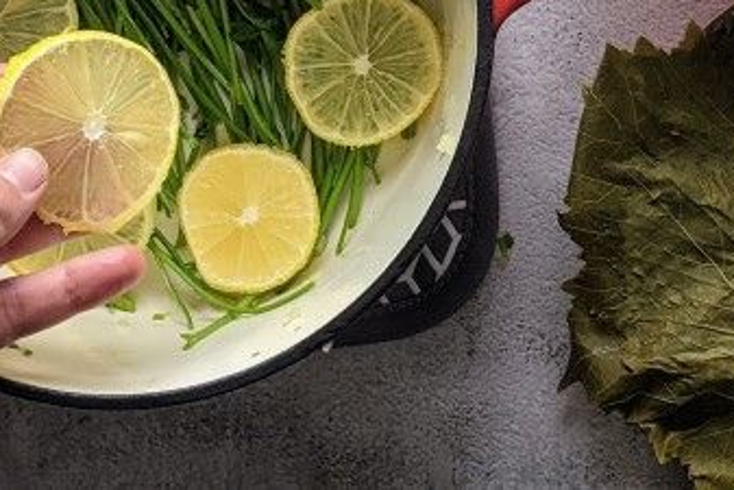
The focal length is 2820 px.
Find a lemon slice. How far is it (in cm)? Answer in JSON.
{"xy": [88, 125], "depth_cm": 85.2}
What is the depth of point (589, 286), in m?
0.88
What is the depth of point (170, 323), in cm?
90.7
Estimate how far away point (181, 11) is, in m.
0.92
